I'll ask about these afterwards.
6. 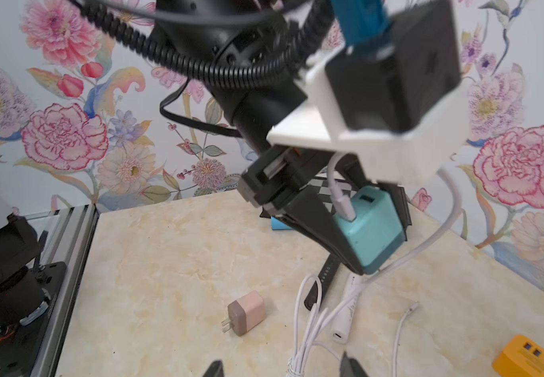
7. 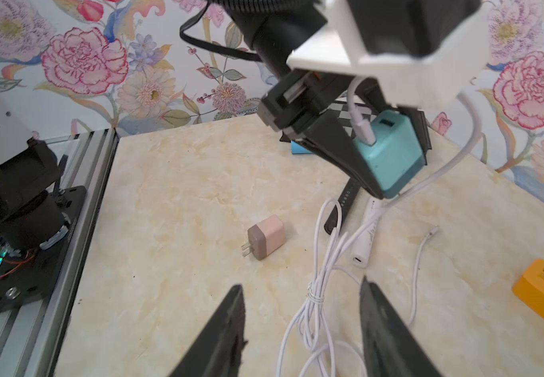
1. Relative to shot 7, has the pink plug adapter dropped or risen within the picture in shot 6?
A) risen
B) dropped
B)
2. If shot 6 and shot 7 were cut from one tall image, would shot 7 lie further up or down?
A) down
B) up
A)
